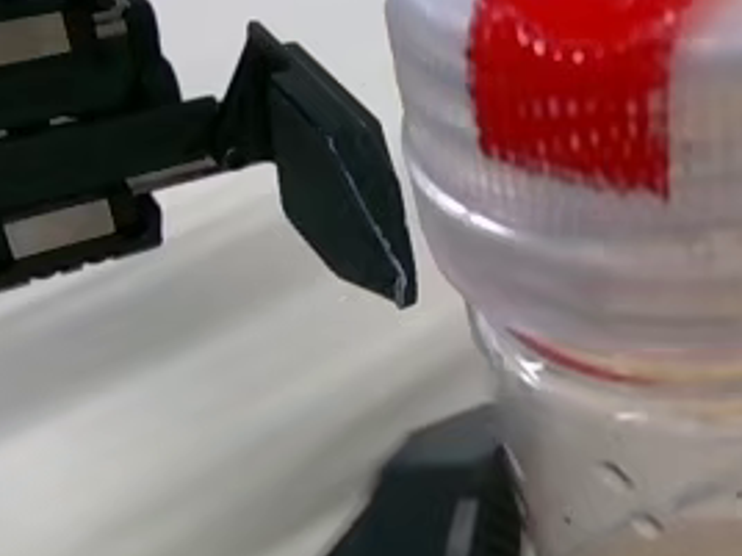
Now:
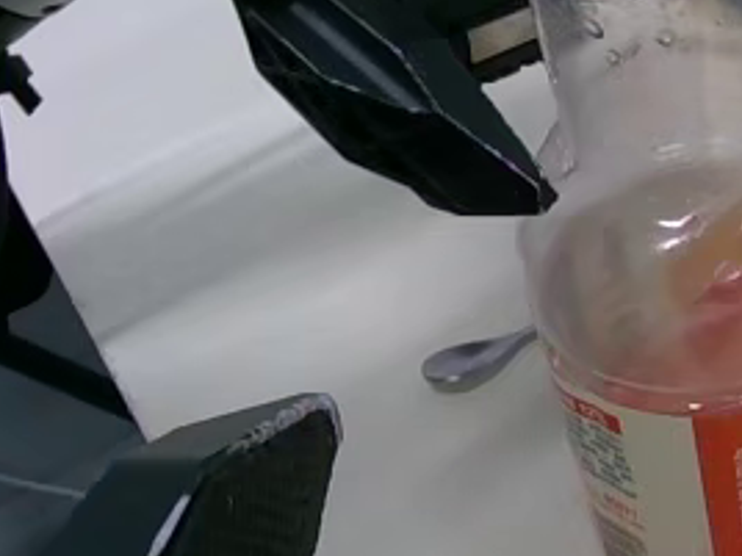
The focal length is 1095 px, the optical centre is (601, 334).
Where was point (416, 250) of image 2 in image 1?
[280, 524]
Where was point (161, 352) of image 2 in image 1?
out of view
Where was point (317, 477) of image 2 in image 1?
on the gripper
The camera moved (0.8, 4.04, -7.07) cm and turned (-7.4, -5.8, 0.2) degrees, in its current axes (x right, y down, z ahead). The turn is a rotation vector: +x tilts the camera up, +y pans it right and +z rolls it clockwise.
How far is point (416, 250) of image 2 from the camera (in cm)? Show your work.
In image 1: (280, 524)
Lens distortion: small
With the camera's turn undone = (280, 524) rotated by (7.4, 5.8, -0.2) degrees = (401, 379)
Disparity in y = 379 - 250 = 129 px
Pixels from centre = 379 - 334 = 45 px
Depth = (focal length * move down - pixels from centre * move ahead) / disparity = (1095 * 4.04 - 45 * (-7.07)) / 129 = (4423.8 - (-318.15)) / 129 = 4741.95 / 129 = 36.8 cm
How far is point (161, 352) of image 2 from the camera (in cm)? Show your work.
In image 1: out of view, so can't triangulate
Depth by eye ~ 34.8 cm
